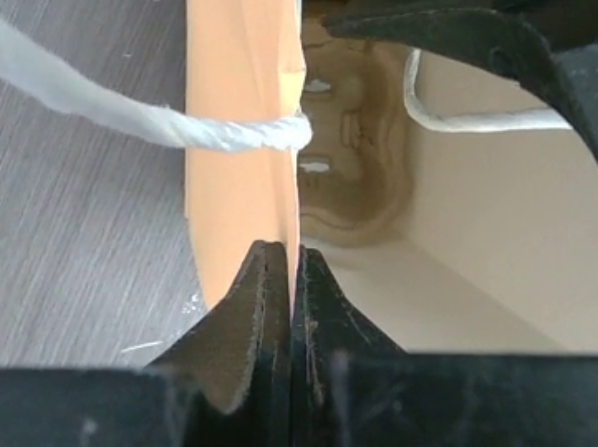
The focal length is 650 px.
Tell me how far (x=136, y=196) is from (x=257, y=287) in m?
0.272

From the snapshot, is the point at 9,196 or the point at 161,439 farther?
the point at 9,196

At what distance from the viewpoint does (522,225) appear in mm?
253

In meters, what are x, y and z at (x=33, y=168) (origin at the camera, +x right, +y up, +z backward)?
(-0.145, 0.030, -0.353)

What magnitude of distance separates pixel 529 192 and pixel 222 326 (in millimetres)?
186

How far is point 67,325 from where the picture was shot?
378 mm

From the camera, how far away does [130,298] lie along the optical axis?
0.383 meters

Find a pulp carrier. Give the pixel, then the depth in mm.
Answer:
(352, 163), 354 mm

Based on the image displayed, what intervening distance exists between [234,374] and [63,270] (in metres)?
0.320

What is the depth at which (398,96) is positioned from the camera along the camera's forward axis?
1.098 feet

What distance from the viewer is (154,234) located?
378 millimetres

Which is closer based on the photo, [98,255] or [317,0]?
[317,0]

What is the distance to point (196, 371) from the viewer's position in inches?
3.10

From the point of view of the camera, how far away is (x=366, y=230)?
1.127ft

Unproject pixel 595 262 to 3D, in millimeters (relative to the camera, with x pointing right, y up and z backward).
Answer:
(100, -13, -220)

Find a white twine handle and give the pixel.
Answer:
(19, 80)

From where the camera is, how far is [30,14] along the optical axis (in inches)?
13.14

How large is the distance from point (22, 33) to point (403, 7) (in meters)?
0.256

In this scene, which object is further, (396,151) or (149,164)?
(149,164)
